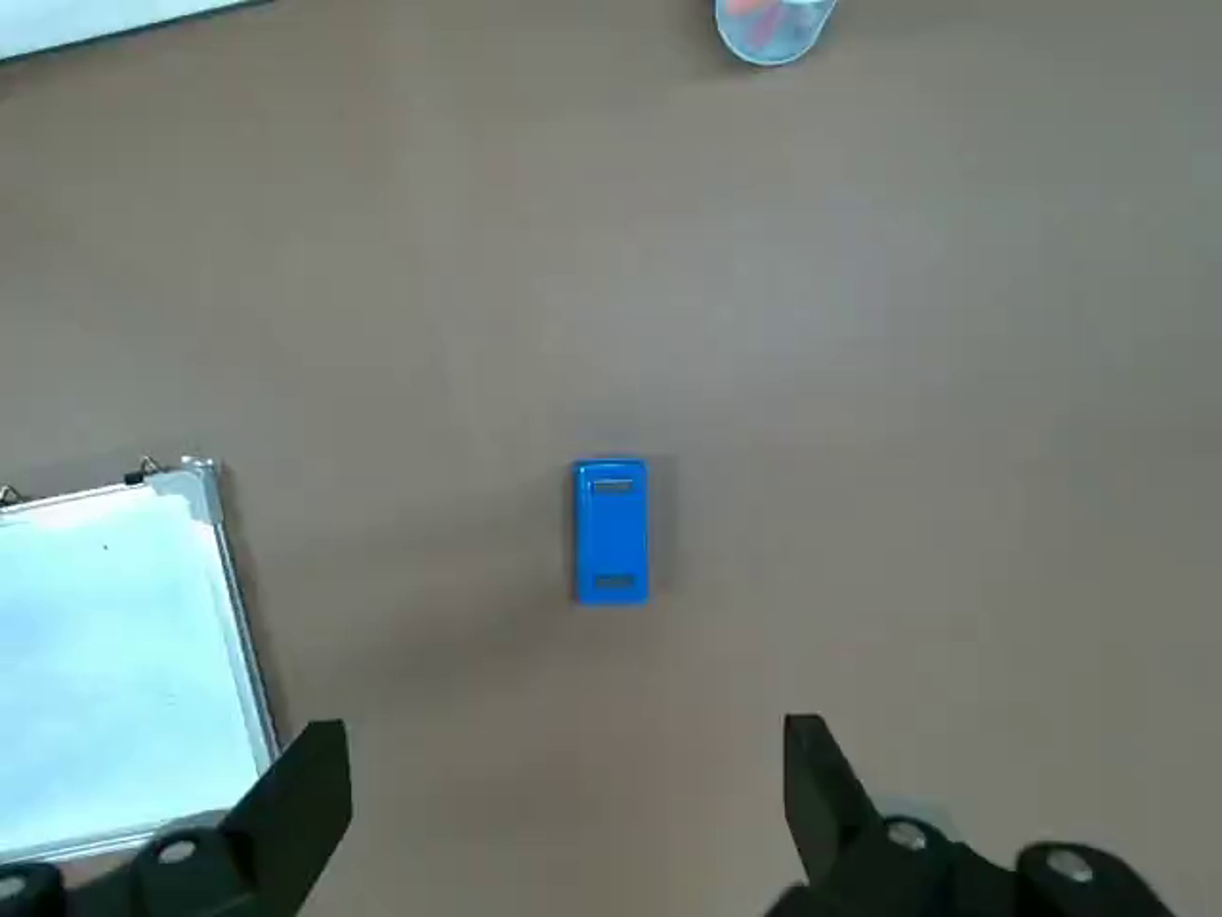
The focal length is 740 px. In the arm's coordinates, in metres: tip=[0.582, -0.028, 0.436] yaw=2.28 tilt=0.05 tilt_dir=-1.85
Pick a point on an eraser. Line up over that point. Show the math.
Eraser: at (611, 532)
Spot straight below the gripper: (619, 498)
Error right in the image ≈ -0.007 m
Error up in the image ≈ -0.026 m
Image right, in the arm's axes = (cos(yaw), sin(yaw)) = (cos(2.28), sin(2.28)) = (-0.651, 0.759)
Image up, in the arm's axes = (-sin(yaw), cos(yaw)) = (-0.759, -0.651)
Move = error right * image right + error up * image up = -0.007 * (-0.651, 0.759) + (-0.026) * (-0.759, -0.651) = (0.024, 0.012) m
Target = tip + move = (0.582, -0.028) + (0.024, 0.012) = (0.606, -0.016) m
Distance to move = sqrt(0.024^2 + 0.012^2) = 0.027 m
Already lined up (within 0.02 m)? 0.027 >= 0.02, so no
